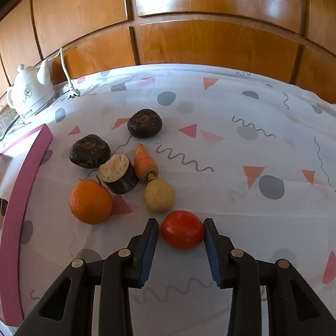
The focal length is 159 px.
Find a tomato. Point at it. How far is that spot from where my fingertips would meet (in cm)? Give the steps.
Where the fingertips would meet: pixel (181, 224), depth ≈ 12.9 cm
Tomato: pixel (183, 229), depth ≈ 10.4 cm
Forward = object depth − fingertip depth = 10.4 − 12.9 = -2.5 cm
Right of the fingertips ≈ 0.1 cm
Down from the fingertips ≈ -0.3 cm
Total distance = √(forward² + right² + down²) = √((-2.5)² + 0.1² + (-0.3)²) = 2.5 cm
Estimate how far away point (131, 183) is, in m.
0.143
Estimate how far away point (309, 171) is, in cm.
15.4
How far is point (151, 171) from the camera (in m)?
0.144
